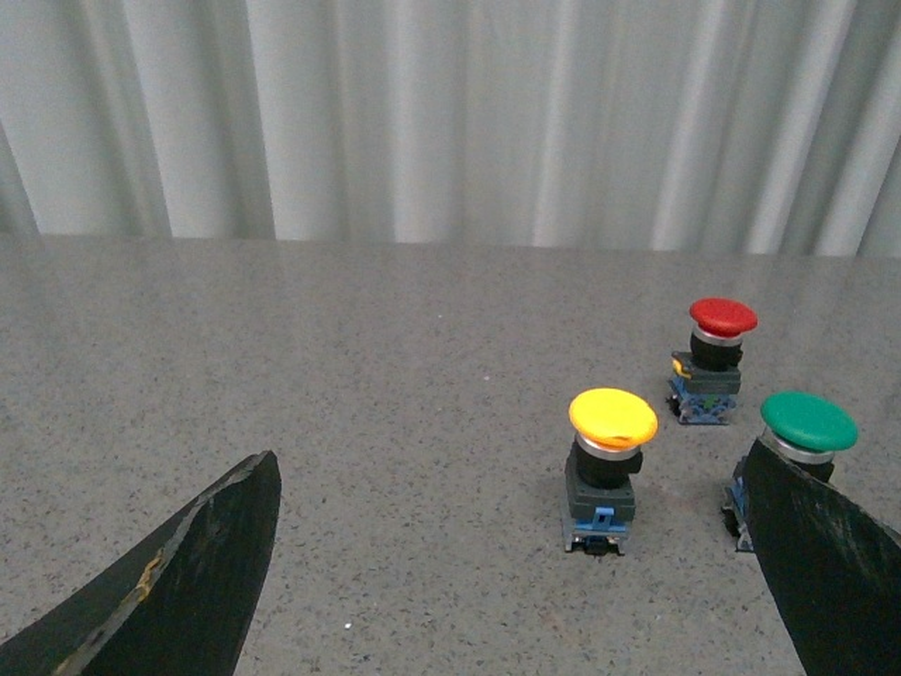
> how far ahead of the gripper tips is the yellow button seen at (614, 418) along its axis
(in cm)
11.9 centimetres
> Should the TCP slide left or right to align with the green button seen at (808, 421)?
Right
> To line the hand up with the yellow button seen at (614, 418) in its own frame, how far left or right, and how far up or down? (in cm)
Right by 6.3 centimetres; down by 8.1 centimetres
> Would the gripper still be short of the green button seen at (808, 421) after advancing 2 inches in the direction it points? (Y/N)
Y
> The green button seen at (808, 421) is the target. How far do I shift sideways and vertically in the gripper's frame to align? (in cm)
Right by 14.8 centimetres; down by 8.1 centimetres
